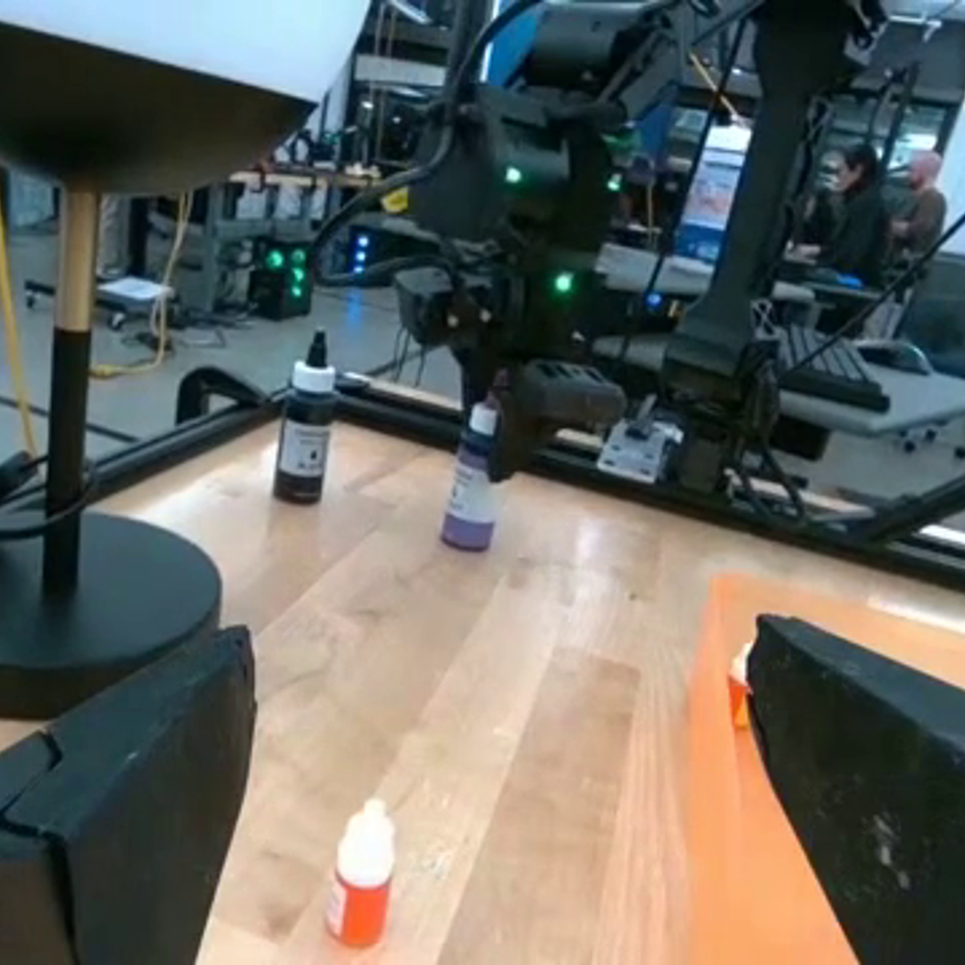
fingertip distance (the orange bottle @ (357, 910)) - 20.3 cm
